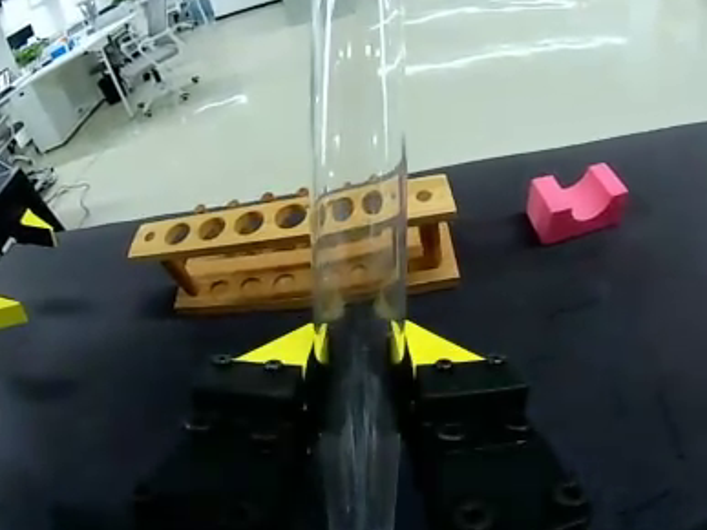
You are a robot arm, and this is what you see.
Measured from the camera, the closer of the pink notched block at pixel (x=578, y=205) and the spot at (x=236, y=97) is the pink notched block at pixel (x=578, y=205).
Looking through the camera, the spot at (x=528, y=309) is about 0.261 m away.
By my estimate, the spot at (x=95, y=421) is 0.262 m from the camera.
